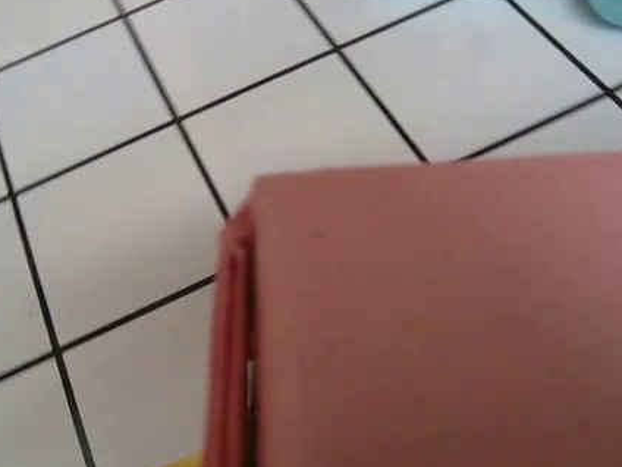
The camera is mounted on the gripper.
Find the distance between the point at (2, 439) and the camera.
0.237 m.
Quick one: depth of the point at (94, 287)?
0.272 m.
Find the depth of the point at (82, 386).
0.248 m.
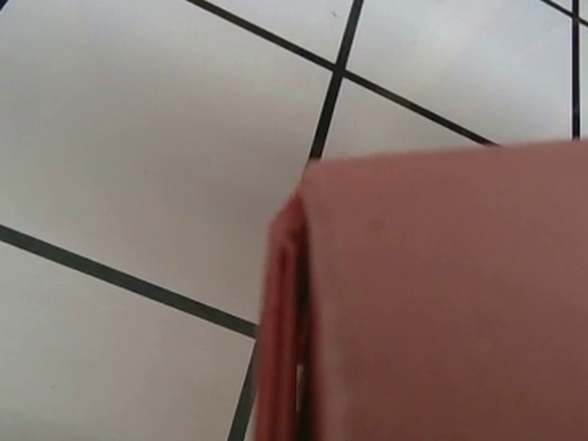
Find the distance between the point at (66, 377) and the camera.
0.139 m.
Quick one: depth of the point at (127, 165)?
0.171 m.
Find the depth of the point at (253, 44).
0.209 m.
